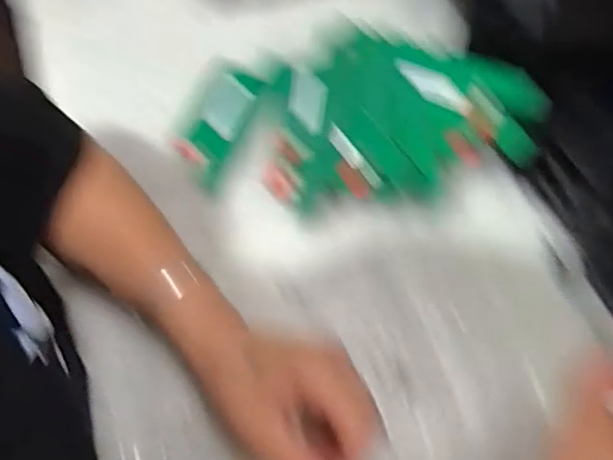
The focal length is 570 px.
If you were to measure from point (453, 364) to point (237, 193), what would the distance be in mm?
203

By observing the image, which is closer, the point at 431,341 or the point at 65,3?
the point at 431,341

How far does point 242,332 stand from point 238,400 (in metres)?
0.044

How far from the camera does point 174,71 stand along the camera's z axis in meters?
0.483

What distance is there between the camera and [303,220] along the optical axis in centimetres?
42.3

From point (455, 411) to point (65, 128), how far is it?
326 mm

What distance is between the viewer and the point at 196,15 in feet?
1.660

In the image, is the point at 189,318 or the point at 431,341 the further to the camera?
the point at 431,341

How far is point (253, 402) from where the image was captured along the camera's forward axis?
305 mm

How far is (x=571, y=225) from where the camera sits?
39.1cm

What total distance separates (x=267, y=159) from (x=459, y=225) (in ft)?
0.501

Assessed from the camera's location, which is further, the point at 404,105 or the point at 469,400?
the point at 404,105

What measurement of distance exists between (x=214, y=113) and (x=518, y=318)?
0.931 ft

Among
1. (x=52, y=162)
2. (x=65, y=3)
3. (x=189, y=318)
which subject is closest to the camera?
(x=189, y=318)

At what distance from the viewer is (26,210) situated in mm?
377

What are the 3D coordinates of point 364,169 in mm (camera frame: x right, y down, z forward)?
(43, -44, 416)

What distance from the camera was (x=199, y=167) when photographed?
1.462 ft

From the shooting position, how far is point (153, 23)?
50.1 centimetres

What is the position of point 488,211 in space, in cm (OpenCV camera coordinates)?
(13.3, -1.3, 41.6)

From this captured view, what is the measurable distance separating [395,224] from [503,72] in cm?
13.1

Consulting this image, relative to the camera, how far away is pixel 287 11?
504 mm

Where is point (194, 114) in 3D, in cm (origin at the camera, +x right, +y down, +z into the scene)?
(-9.3, -9.6, 46.9)

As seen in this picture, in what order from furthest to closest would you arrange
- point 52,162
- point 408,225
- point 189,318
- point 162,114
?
point 162,114, point 408,225, point 52,162, point 189,318
